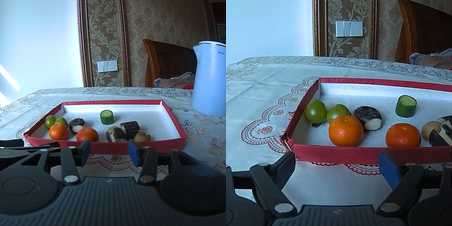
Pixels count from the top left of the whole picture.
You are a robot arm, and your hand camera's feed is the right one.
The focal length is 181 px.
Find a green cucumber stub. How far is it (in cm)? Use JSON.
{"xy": [406, 106], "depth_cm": 27.1}
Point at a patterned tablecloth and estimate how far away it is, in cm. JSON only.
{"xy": [226, 105], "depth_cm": 32.4}
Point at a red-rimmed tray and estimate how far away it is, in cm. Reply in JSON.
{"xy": [339, 155], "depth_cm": 18.9}
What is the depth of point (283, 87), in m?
0.403
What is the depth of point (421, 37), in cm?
113.9
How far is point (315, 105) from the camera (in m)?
0.257
